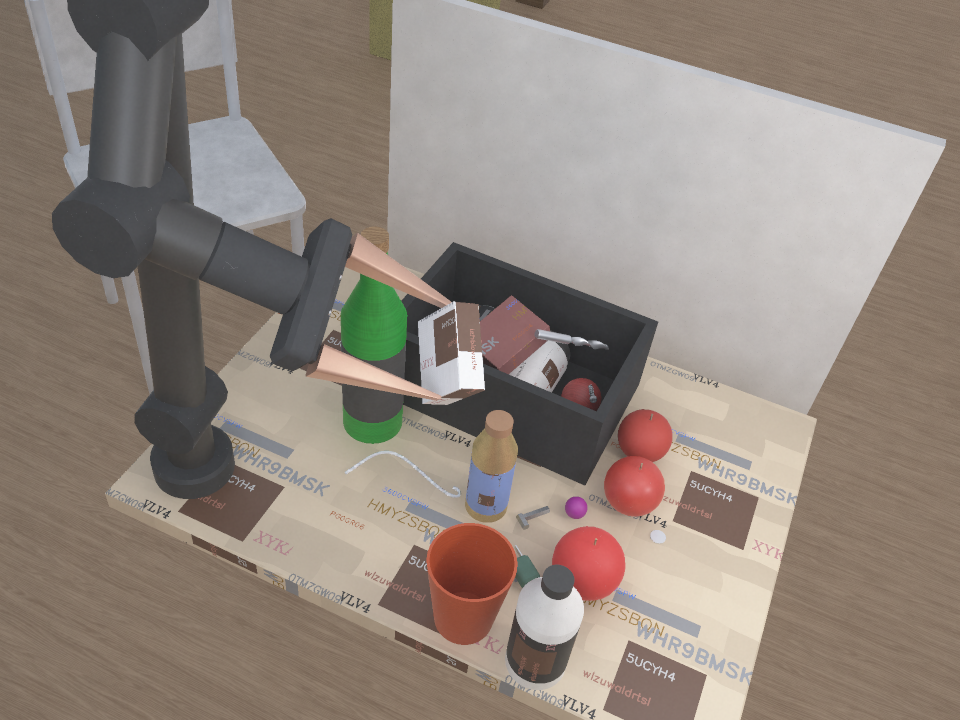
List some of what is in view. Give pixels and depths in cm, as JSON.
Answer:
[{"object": "box", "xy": [451, 353], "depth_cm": 82.7}]

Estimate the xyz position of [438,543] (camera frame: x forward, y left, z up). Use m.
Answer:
(0.953, 0.043, -0.188)

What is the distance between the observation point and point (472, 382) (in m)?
0.82

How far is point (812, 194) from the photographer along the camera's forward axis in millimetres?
1257

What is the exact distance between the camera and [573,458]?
1132 millimetres

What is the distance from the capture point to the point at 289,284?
762mm

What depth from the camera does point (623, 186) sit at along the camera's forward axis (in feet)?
4.50

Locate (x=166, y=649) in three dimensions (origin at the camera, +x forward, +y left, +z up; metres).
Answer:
(1.798, 0.606, -0.559)

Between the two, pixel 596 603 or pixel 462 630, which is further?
pixel 596 603

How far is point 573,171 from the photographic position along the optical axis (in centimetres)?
139.3

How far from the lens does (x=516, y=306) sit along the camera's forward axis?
1.19 metres

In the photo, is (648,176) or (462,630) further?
(648,176)

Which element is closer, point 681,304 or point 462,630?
point 462,630

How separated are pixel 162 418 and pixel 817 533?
1624 millimetres

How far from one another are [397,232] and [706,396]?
2.074 feet

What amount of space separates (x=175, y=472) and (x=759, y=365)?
0.90 metres

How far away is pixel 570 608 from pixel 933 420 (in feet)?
6.19

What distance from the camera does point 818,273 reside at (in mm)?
1330
